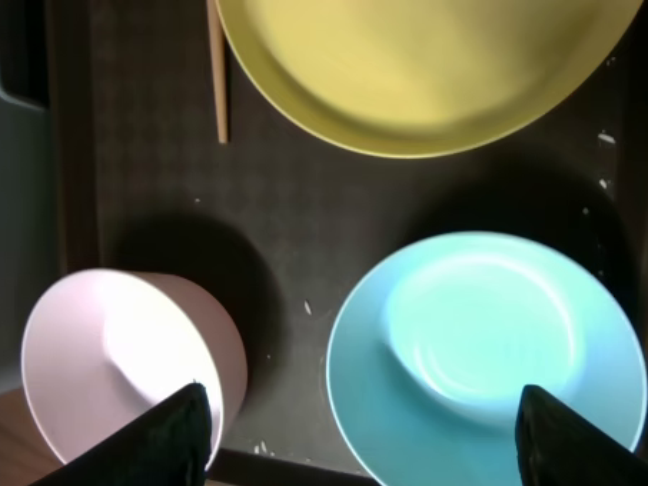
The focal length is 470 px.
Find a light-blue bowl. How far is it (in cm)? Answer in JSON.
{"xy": [478, 316], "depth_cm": 21.7}
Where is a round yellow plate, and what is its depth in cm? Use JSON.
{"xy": [405, 77], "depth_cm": 21.1}
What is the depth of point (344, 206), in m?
0.229
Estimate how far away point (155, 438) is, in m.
0.072
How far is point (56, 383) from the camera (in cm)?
25.0
